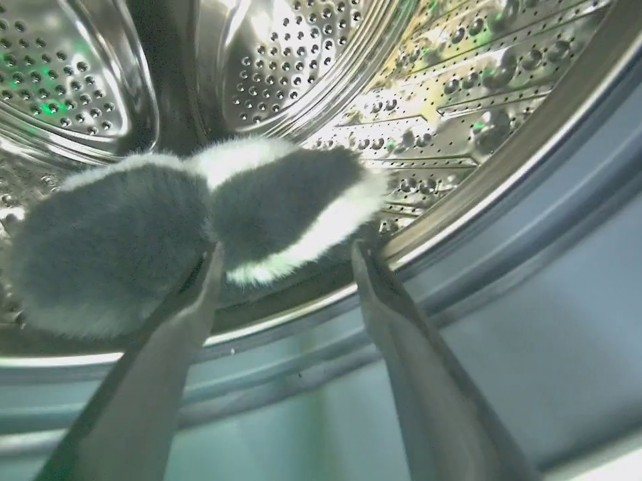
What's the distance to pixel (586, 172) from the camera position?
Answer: 11.9 cm.
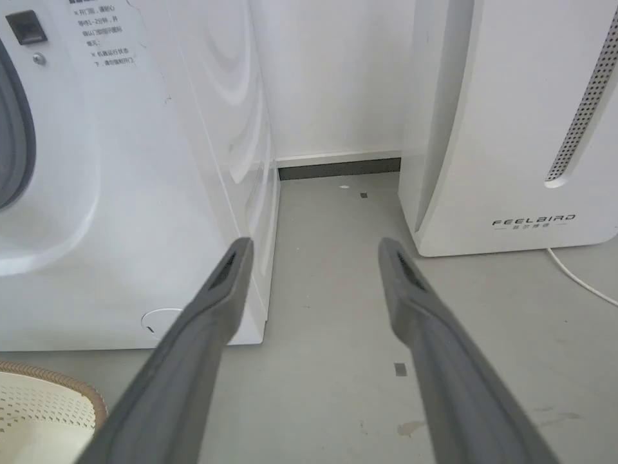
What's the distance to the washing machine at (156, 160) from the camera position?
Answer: 28.3 cm.
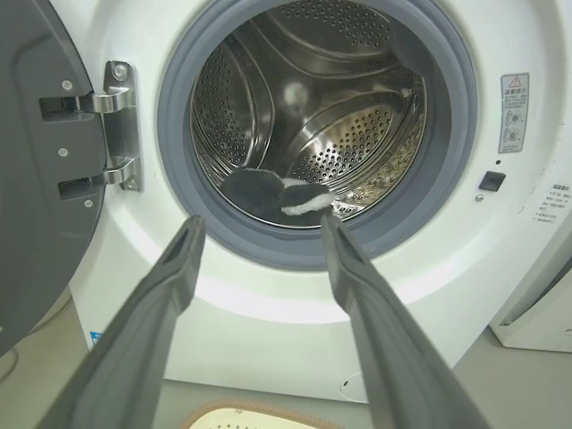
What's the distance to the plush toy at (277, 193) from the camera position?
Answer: 49.5 cm.
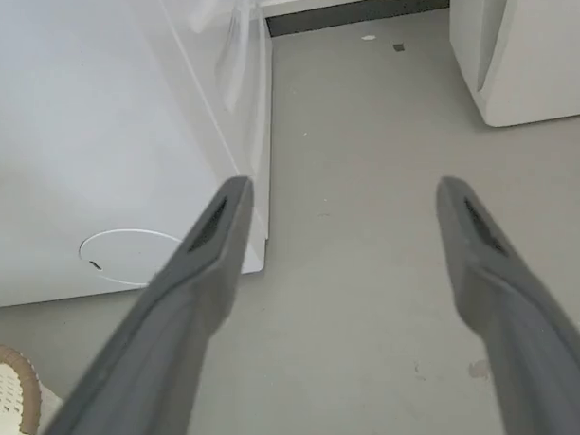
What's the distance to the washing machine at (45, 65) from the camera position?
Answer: 30.5 cm.
